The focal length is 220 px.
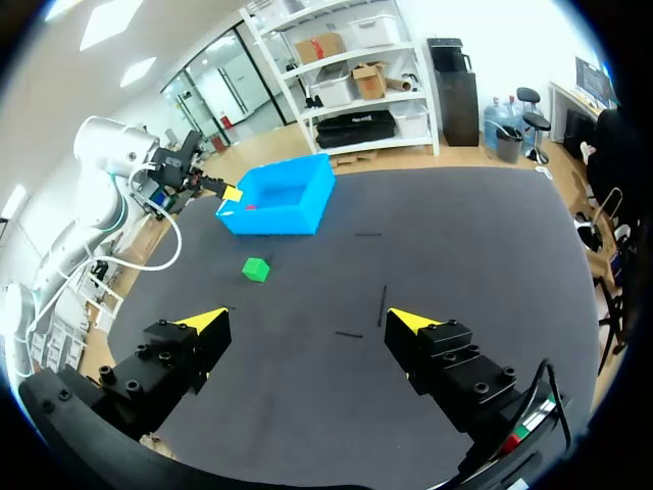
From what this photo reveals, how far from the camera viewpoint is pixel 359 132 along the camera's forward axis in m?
1.690

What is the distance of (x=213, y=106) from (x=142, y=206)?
2.482 metres

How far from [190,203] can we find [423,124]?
5.642 ft

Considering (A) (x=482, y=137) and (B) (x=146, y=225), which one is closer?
(A) (x=482, y=137)

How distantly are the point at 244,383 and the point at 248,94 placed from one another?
14.086ft

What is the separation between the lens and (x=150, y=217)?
2803 mm

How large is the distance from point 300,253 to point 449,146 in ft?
6.228

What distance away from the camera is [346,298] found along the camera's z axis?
0.944 ft

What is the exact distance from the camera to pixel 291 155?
2404 millimetres

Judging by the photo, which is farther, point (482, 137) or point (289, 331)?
point (482, 137)

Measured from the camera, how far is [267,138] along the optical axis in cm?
329.5

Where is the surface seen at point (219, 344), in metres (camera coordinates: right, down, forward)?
(-0.049, 0.054, 0.093)

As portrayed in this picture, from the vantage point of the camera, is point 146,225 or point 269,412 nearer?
point 269,412

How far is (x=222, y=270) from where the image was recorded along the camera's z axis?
16.80 inches

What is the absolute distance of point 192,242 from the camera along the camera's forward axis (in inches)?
21.90

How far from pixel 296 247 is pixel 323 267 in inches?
3.02

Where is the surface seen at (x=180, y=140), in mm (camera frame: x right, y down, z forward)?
(-2988, -2167, 3750)

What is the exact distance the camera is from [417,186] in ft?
1.225

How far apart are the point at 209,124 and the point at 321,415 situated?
491.9 cm

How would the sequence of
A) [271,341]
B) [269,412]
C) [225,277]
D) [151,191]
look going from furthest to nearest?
[151,191], [225,277], [271,341], [269,412]

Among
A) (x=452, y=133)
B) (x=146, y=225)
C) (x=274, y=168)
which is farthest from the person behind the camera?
(x=146, y=225)

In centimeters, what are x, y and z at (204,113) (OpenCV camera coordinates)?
(-231.4, -260.6, 355.0)

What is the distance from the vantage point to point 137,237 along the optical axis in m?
2.518
